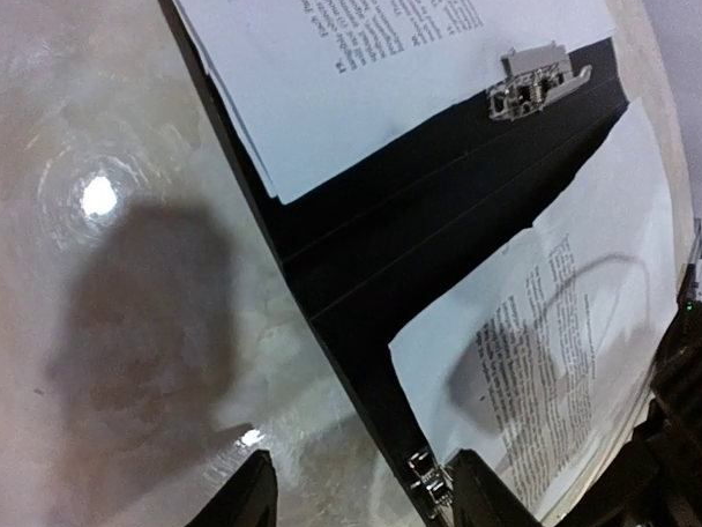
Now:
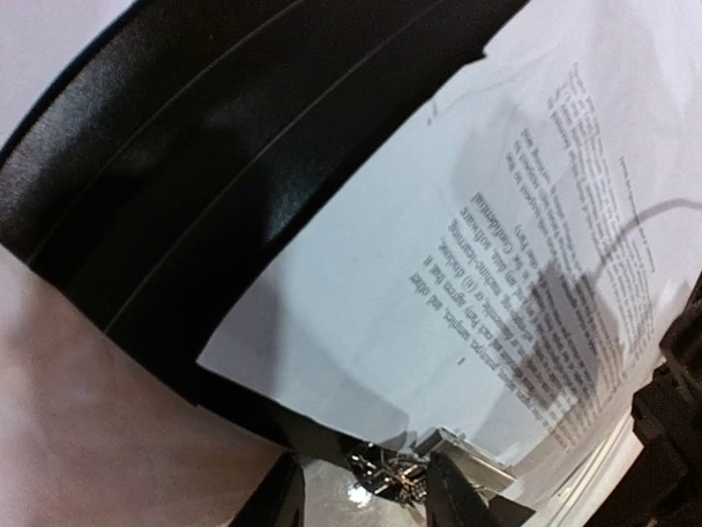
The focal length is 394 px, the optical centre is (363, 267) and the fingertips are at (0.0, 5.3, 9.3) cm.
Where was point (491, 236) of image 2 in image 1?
[512, 321]
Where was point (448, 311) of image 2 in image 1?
[484, 360]
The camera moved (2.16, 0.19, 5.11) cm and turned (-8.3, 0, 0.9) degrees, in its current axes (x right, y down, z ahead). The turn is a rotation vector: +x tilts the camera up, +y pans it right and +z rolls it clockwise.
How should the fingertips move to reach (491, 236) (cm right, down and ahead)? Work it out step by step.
In image 1: (512, 321)
Lens distortion: too large to triangulate
Depth ≈ 9.9 cm
Right of the camera = (x - centre x) * depth / focal length = (491 - 363) * 9.9 / 394 = 3.2 cm
Down from the camera = (y - centre y) * depth / focal length = (236 - 267) * 9.9 / 394 = -0.8 cm
Offset = (right, down, depth) - fingertips = (3.2, -0.8, 9.9) - (0.0, 5.3, 9.3) = (3.2, -6.1, 0.6) cm
Between the fingers? no
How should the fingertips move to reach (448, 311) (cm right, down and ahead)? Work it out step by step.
In image 1: (484, 360)
Lens distortion: too large to triangulate
Depth ≈ 9.6 cm
Right of the camera = (x - centre x) * depth / focal length = (448 - 363) * 9.6 / 394 = 2.1 cm
Down from the camera = (y - centre y) * depth / focal length = (311 - 267) * 9.6 / 394 = 1.1 cm
Offset = (right, down, depth) - fingertips = (2.1, 1.1, 9.6) - (0.0, 5.3, 9.3) = (2.1, -4.2, 0.3) cm
Between the fingers? no
